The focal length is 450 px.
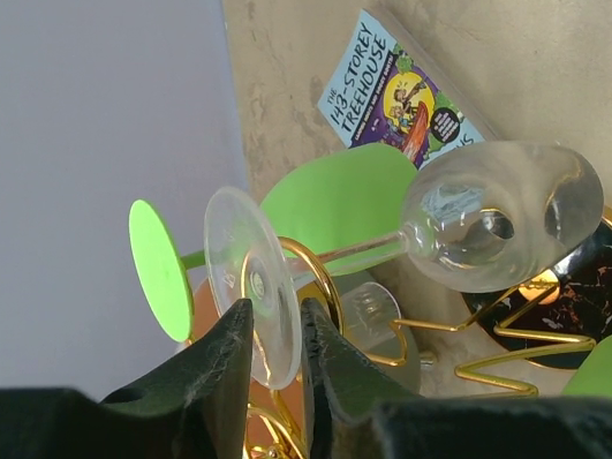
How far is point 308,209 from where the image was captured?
0.256 m

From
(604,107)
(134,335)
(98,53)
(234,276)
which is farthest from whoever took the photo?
(134,335)

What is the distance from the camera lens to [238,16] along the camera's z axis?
0.628 m

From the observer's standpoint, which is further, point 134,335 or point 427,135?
point 134,335

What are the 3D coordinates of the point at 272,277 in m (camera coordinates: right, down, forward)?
(-0.011, 0.016, 0.148)

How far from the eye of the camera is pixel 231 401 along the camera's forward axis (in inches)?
3.40

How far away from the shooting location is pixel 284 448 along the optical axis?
20.8 centimetres

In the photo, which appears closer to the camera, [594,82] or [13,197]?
[594,82]

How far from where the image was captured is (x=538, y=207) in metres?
0.190

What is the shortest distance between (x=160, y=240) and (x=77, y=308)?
0.474m

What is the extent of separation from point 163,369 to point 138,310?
0.619 m

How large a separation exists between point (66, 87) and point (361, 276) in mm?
442

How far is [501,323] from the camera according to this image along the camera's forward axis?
1.339 ft

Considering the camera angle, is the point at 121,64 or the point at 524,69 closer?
the point at 524,69

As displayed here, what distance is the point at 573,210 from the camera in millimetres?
206

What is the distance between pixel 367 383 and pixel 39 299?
0.615m

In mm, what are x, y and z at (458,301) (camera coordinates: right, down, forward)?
(157, 75, 464)

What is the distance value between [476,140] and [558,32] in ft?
0.315

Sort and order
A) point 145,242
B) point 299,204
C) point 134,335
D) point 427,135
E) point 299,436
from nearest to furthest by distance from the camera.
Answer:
point 299,436 < point 145,242 < point 299,204 < point 427,135 < point 134,335

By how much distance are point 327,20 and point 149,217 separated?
38.0 cm

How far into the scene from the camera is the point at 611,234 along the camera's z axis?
12.76 inches

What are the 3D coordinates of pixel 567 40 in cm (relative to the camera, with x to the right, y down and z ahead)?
(19.5, -14.0, 33.2)

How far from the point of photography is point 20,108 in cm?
53.9
